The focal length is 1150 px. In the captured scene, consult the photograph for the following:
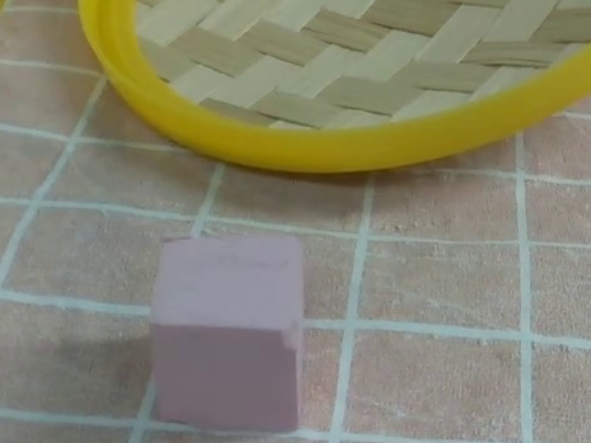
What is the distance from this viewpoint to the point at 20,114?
1.308 feet

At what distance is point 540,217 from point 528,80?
44 millimetres

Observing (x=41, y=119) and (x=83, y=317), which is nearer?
(x=83, y=317)

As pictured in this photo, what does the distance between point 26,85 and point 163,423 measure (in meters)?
0.17

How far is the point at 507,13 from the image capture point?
0.39 m

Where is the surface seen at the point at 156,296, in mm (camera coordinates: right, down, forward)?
(-32, 18, 274)

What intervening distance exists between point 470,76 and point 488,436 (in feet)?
0.44

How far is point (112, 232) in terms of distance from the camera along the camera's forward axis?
0.35 metres

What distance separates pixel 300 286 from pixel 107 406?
59mm

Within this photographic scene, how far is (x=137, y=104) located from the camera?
388mm

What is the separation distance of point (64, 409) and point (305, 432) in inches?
2.38

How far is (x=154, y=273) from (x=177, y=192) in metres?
0.04

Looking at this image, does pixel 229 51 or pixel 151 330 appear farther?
pixel 229 51

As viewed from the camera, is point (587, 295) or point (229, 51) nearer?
point (587, 295)

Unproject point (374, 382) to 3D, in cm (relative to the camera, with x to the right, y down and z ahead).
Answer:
(2.0, 4.2, 29.8)

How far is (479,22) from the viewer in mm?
394

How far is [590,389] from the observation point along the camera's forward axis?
0.29 m

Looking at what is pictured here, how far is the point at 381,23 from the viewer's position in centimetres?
41.5

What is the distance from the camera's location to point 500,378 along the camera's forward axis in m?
0.30

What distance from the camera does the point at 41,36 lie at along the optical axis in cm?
43.9

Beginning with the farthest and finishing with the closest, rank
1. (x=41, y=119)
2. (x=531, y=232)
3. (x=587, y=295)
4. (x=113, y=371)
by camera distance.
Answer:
(x=41, y=119) → (x=531, y=232) → (x=587, y=295) → (x=113, y=371)

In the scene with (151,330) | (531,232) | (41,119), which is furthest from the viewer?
(41,119)

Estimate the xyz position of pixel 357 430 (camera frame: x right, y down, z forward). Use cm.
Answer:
(1.5, 5.2, 28.5)
